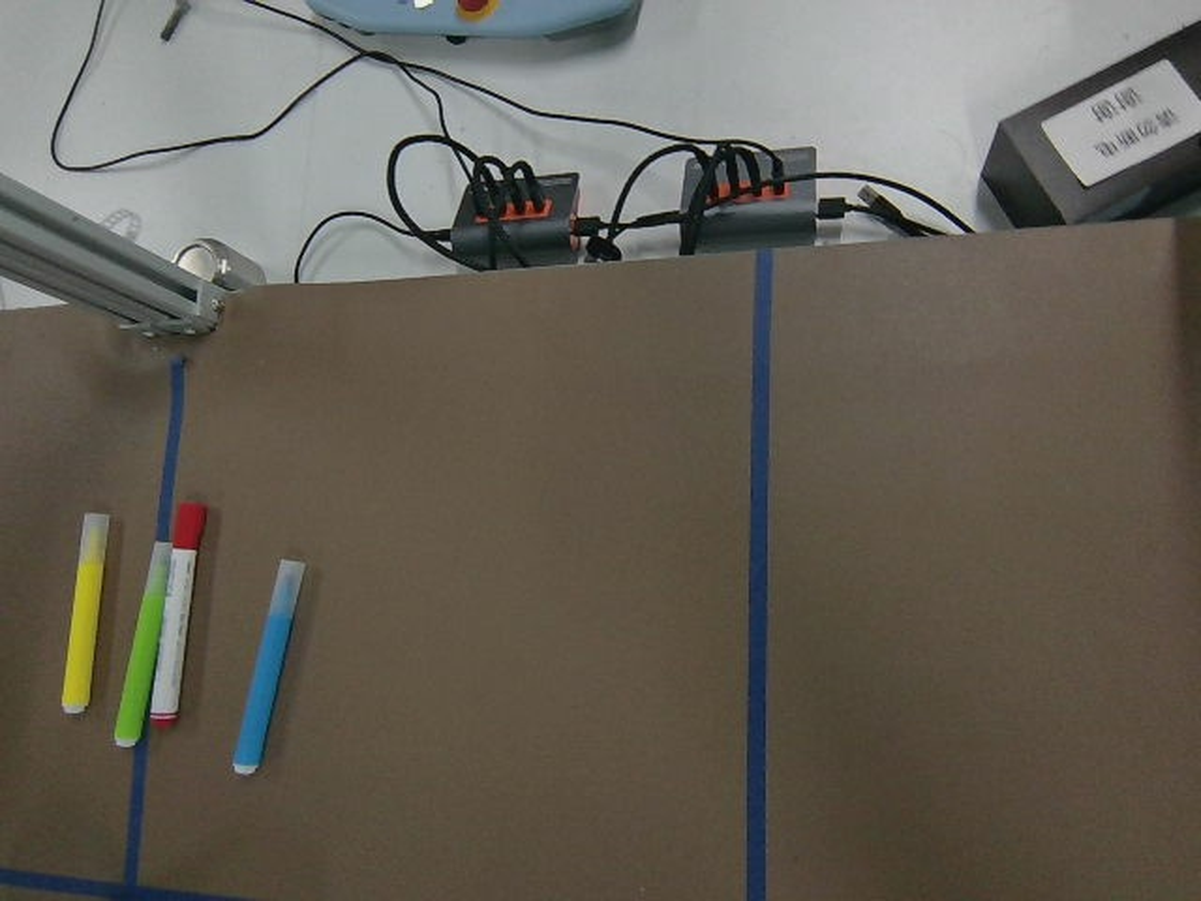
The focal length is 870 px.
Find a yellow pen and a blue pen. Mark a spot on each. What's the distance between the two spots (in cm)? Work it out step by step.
Yellow pen: pixel (89, 577), depth ~ 58.8 cm
Blue pen: pixel (256, 721), depth ~ 53.5 cm
Gap across the image ~ 15.8 cm
Depth gap = 58.8 - 53.5 = 5.3 cm
Total distance = sqrt(gap across the image**2 + depth gap**2) = sqrt(15.8**2 + 5.3**2) = 16.7 cm
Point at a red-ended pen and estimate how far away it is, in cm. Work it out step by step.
Location: (190, 517)
Edge pixels: (161, 727), (192, 504)
Size in pixels = sqrt((192 - 161)**2 + (727 - 504)**2) = 225 px
Physical size ~ 14.4 cm
Distance = focal length * physical size / size in pixels = 870 * 14.4 / 225 = 55.7 cm
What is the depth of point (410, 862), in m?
0.50
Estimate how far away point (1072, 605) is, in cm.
44.4
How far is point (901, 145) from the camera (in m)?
0.63
